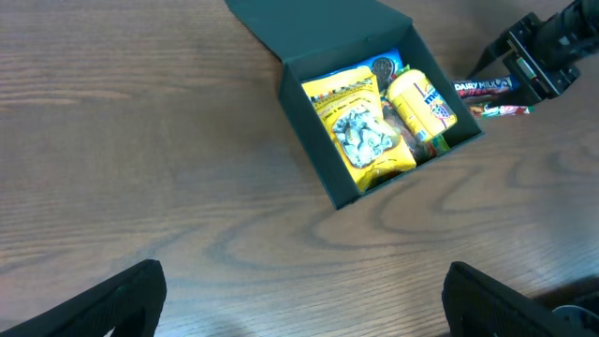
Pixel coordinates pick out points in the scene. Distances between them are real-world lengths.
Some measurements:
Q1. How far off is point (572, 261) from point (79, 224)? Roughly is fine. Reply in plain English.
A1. Best guess: 66 centimetres.

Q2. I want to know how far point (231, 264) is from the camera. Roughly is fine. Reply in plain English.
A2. Depth: 36 centimetres.

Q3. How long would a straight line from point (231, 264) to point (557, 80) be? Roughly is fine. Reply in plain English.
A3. About 45 centimetres.

